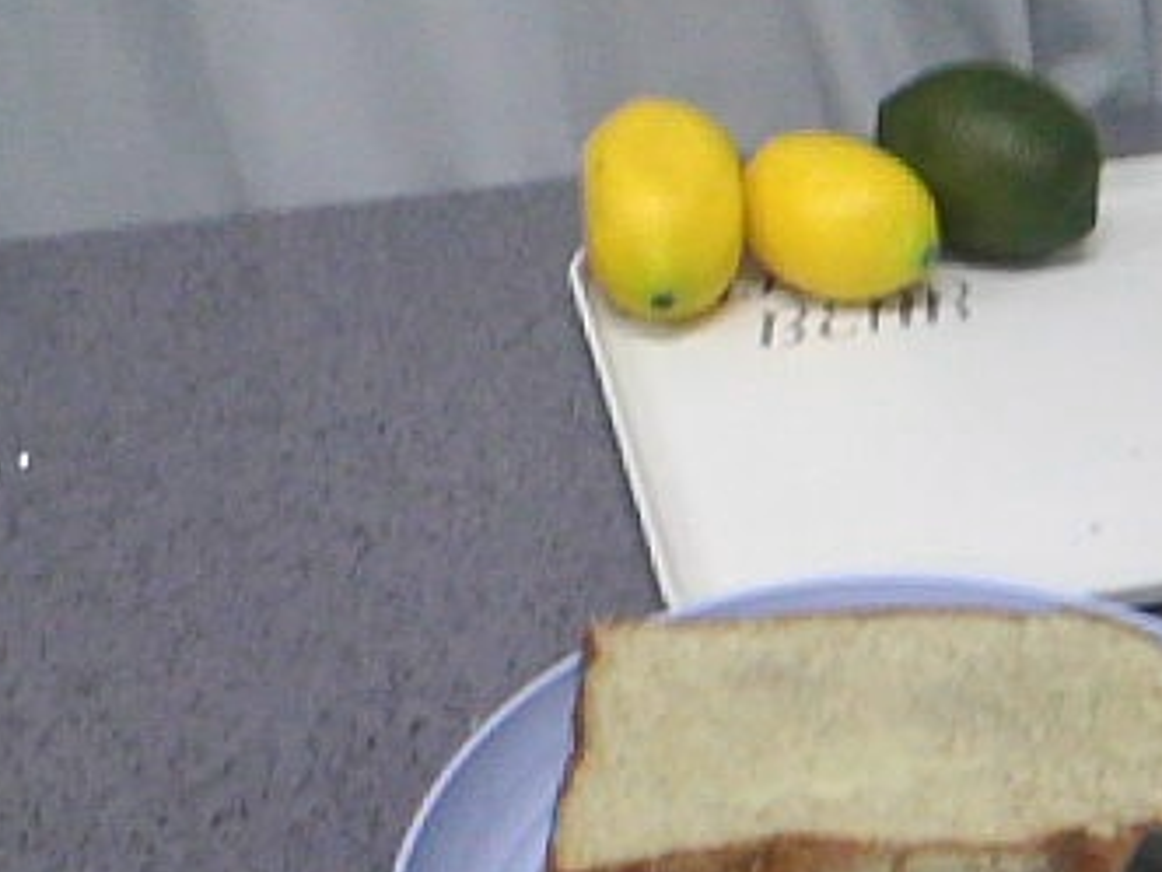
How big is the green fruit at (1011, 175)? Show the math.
Physical span ≈ 7.7 cm
Opposite edges: (945, 68), (1057, 249)
Span in pixels = √((1057 − 945)² + (249 − 68)²) = 213 px
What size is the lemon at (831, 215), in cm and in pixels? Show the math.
Physical span ≈ 6.7 cm
Opposite edges: (747, 215), (936, 215)
Span in pixels = 936 − 747 = 189 px
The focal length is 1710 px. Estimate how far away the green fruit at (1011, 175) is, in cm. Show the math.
Depth = focal length × physical span / span in pixels = 1710 × 7.7 / 213 = 61.8 cm
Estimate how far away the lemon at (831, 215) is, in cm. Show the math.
Depth = focal length × physical span / span in pixels = 1710 × 6.7 / 189 = 60.6 cm
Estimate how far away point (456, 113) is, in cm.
70.9
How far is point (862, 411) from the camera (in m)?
0.571
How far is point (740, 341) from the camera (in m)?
0.611
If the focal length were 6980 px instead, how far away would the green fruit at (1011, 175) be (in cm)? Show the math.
Depth = focal length × physical span / span in pixels = 6980 × 7.7 / 213 = 252.3 cm
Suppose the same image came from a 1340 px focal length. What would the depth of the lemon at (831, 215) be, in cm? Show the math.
Depth = focal length × physical span / span in pixels = 1340 × 6.7 / 189 = 47.5 cm
